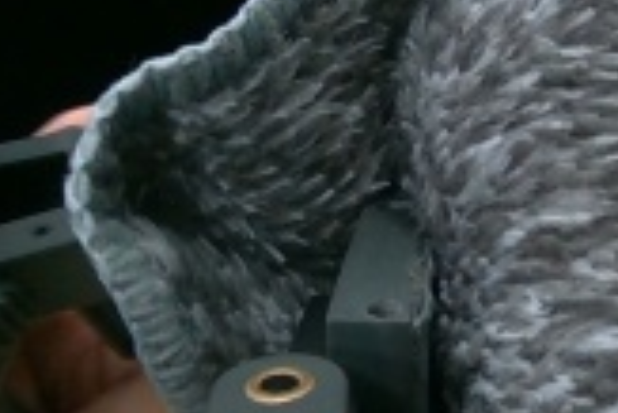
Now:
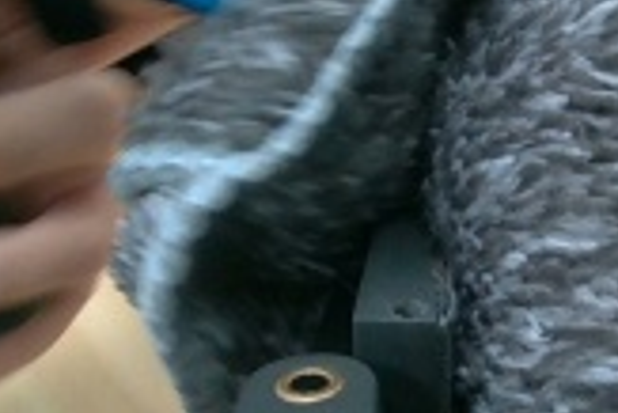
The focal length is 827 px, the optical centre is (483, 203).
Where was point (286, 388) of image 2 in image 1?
on the gripper
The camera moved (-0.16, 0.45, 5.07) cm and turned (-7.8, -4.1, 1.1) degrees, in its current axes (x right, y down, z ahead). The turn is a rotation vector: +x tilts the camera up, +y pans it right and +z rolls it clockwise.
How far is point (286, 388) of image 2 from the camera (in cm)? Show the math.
Same point in image 1: it moves with the camera, so can't triangulate
Depth by eye ≈ 7.0 cm
